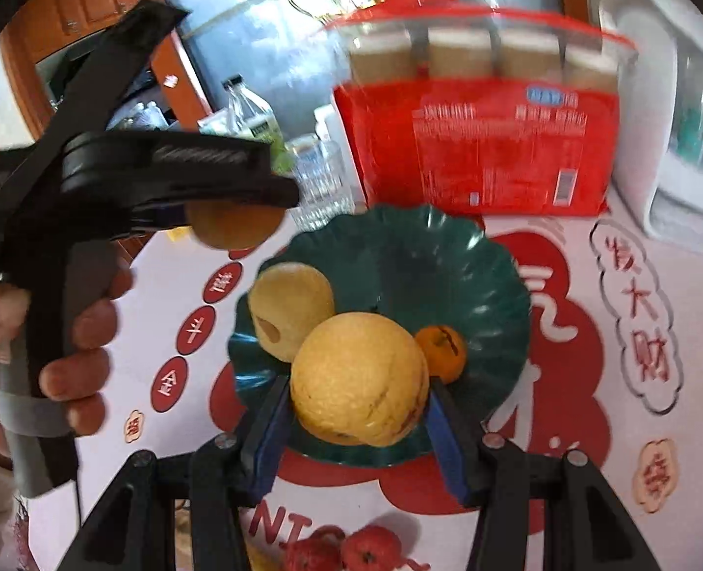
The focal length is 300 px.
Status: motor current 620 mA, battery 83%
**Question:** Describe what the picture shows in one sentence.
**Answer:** A gripper holds a round yellow-orange fruit above a wavy-edged green plate with other fruit on it, while a hand holds a second black gripper at the left and a red package stands behind.

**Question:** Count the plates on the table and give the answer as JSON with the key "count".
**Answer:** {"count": 1}

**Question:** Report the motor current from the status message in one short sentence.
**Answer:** The motor current is 620 mA.

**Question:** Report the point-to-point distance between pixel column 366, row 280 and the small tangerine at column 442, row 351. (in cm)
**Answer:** roughly 10.9 cm

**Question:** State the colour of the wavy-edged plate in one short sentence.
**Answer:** The plate is dark green.

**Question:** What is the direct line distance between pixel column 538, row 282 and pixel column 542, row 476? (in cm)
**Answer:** About 20.7 cm, straight-line.

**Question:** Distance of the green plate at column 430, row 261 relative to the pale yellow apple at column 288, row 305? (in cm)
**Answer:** 13.5 cm

